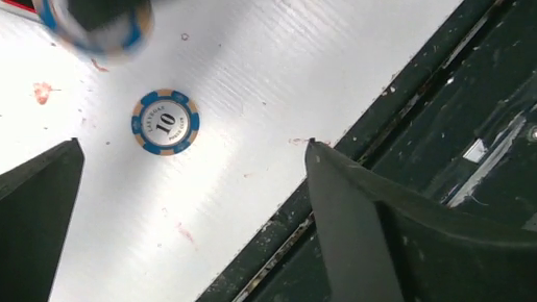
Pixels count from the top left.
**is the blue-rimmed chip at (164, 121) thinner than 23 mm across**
No.

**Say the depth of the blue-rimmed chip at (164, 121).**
Looks like 23.9 cm.

